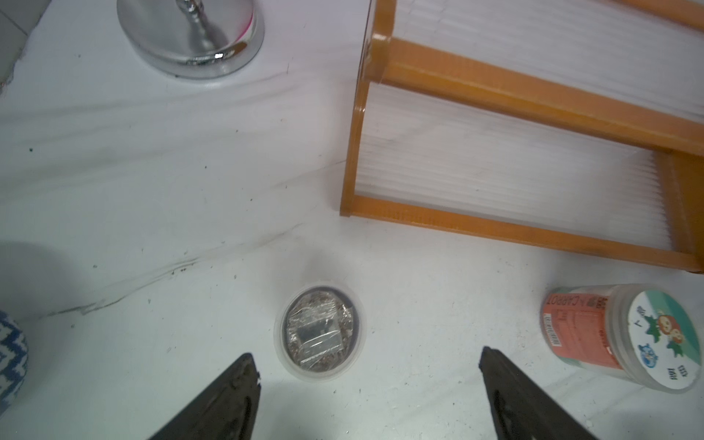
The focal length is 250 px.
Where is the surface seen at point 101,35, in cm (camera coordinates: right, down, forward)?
(-28.1, -18.5, 26.4)

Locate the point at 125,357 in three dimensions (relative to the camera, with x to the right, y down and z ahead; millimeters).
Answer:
(-199, 106, 205)

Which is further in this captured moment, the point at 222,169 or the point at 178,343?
the point at 222,169

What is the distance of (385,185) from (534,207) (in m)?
0.20

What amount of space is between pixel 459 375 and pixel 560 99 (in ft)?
0.80

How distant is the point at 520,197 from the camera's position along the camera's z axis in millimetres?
323

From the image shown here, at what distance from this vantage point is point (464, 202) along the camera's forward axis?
11.96 inches

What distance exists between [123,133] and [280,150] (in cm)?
15.0

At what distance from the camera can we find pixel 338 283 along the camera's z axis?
25.3cm

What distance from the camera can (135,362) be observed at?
0.21m

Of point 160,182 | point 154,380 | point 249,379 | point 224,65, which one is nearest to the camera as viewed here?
point 249,379

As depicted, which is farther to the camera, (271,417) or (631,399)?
(631,399)

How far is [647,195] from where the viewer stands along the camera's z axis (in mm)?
371

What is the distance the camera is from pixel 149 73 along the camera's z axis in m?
0.27

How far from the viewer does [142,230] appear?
0.23 metres

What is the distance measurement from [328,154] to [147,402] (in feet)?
0.87

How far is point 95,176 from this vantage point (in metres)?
0.23

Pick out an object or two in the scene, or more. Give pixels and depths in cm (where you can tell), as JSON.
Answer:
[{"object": "worktop", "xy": [152, 172], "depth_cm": 24.3}, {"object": "purple-labelled seed cup", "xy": [320, 333]}]
